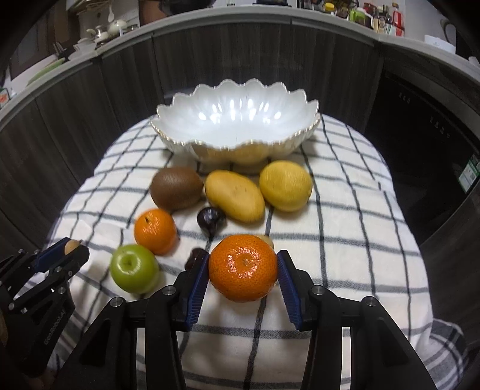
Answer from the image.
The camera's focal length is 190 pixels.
Would carrying the green apple to the white scalloped bowl seen at x=245, y=124 move it farther from the camera or closer to the camera?
=> farther
To place the lemon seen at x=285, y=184 at the white scalloped bowl seen at x=245, y=124, would a person move it down or up in the picture?
=> up
Give the horizontal direction the checked cloth seen at x=352, y=238 has to move in to be centred in the image.
=> left
Thinking about the white scalloped bowl seen at x=245, y=124, would the checked cloth seen at x=352, y=238 need to go farther away from the camera or closer to the camera to end up in the same spot?
=> farther
Fingers open to 42 mm. Is the lemon too wide for them? True or false?
=> true
To get the checked cloth seen at x=352, y=238 over to the green apple, would it have to go right or left in the image?
=> left
